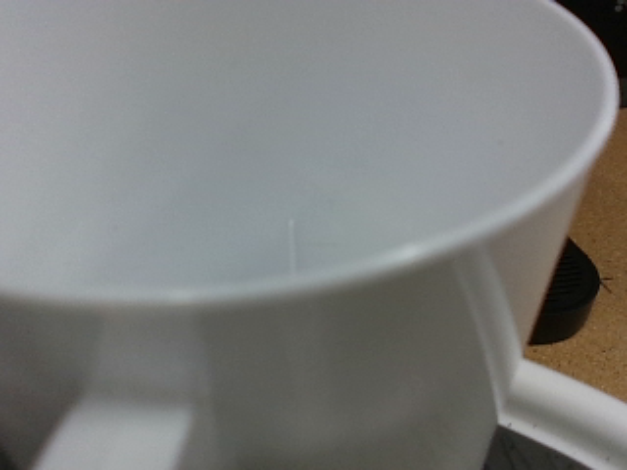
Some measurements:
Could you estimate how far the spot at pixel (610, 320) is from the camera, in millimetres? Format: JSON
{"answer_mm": 463}

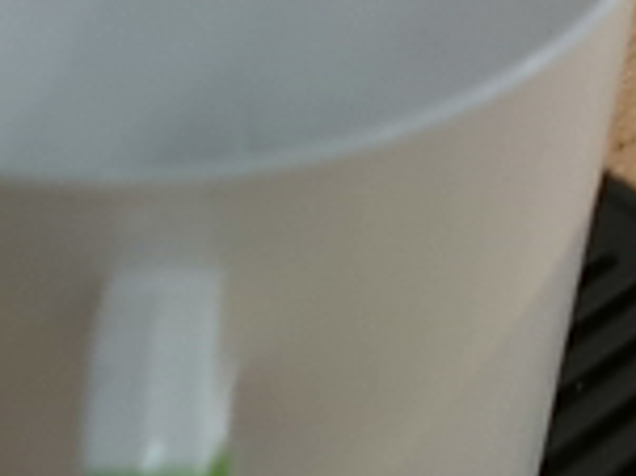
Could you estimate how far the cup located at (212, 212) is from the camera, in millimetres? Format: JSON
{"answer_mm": 80}

